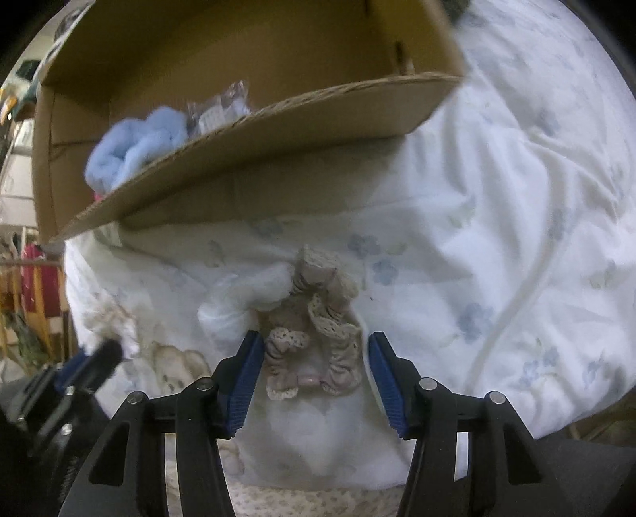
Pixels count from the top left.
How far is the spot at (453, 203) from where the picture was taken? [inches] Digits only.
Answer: 4.1
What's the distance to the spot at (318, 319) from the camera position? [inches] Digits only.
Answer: 4.2
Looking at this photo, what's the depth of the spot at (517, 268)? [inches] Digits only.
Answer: 3.9
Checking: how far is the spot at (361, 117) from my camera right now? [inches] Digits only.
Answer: 2.6
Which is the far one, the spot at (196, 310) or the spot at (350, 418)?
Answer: spot at (196, 310)
